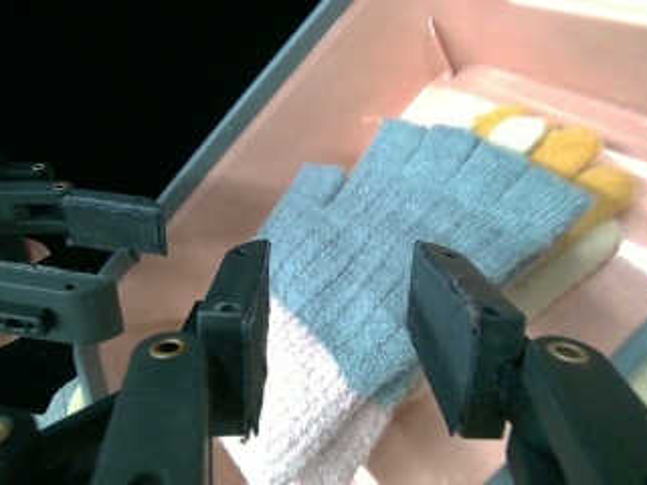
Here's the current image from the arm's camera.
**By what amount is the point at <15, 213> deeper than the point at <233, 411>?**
3.8 in

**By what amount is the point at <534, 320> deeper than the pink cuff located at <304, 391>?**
1.6 in

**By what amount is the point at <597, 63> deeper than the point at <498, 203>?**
1.5 in

